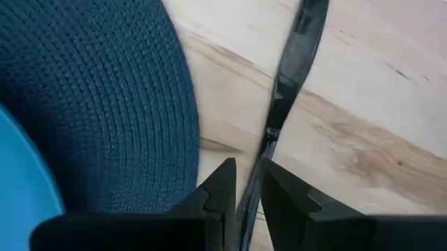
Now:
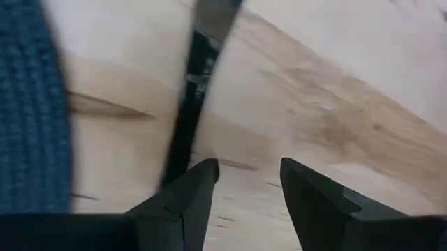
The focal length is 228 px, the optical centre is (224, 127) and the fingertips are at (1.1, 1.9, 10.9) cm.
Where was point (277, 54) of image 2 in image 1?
[323, 113]
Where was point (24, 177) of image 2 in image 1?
[172, 184]
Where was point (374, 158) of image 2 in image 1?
[400, 185]
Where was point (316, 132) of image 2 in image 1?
[351, 165]
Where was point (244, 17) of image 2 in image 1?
[302, 93]
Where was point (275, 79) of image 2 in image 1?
[321, 129]
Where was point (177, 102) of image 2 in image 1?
[258, 144]
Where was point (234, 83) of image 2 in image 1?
[295, 132]
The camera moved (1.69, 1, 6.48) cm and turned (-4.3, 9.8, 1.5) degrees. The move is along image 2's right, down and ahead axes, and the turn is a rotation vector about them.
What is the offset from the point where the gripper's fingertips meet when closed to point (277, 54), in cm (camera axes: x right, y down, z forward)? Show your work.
Match in image 1: (323, 113)
Lens distortion: small
With the camera's turn undone = (323, 113) rotated by (4.3, -9.8, -1.5) degrees = (279, 95)
Disparity in y = 95 - 54 = 41 px
Pixels from centre = 95 - 127 = -32 px
Depth = (focal length · move down - pixels from centre · move ahead) / disparity = (228 · 1 - (-32) · 6.48) / 41 = (228 - (-207.36)) / 41 = 435.36 / 41 = 10.6 cm
Right of the camera = (x - centre x) · depth / focal length = (277 - 224) · 10.6 / 228 = 2.5 cm
Down from the camera = (y - centre y) · depth / focal length = (54 - 127) · 10.6 / 228 = -3.4 cm
Offset = (right, down, depth) - fingertips = (2.5, -3.4, 10.6) - (1.1, 1.9, 10.9) = (1.4, -5.3, -0.3) cm
Between the fingers? no
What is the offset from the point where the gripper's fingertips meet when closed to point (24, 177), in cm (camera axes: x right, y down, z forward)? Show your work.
Match in image 1: (172, 184)
Lens distortion: small
With the camera's turn undone = (172, 184) rotated by (4.3, -9.8, -1.5) degrees = (132, 171)
Disparity in x = 132 - 24 = 108 px
Pixels from centre = 132 - 224 = -92 px
Depth = (focal length · move right - pixels from centre · move ahead) / disparity = (228 · 1.69 - (-92) · 6.48) / 108 = (385.32 - (-596.16)) / 108 = 981.48 / 108 = 9.1 cm
Right of the camera = (x - centre x) · depth / focal length = (24 - 224) · 9.1 / 228 = -8.0 cm
Down from the camera = (y - centre y) · depth / focal length = (177 - 127) · 9.1 / 228 = 2.0 cm
Offset = (right, down, depth) - fingertips = (-8.0, 2.0, 9.1) - (1.1, 1.9, 10.9) = (-9.1, 0.1, -1.8) cm
Between the fingers? no
